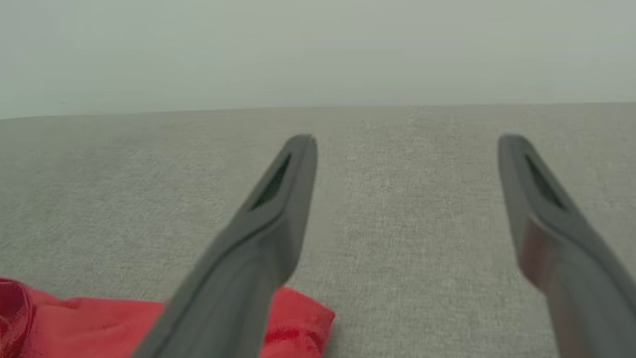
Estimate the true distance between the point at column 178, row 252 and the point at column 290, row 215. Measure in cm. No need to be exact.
26 centimeters
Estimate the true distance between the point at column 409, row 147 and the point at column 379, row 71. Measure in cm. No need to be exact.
31 centimeters
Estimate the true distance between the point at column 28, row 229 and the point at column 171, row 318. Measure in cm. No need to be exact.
38 centimeters
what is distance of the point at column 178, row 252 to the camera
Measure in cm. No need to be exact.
33 centimeters
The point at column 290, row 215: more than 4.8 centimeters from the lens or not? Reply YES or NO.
YES
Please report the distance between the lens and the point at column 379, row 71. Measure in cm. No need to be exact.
68 centimeters
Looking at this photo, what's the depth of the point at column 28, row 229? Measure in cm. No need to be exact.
39 centimeters
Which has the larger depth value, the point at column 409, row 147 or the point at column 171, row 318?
the point at column 409, row 147
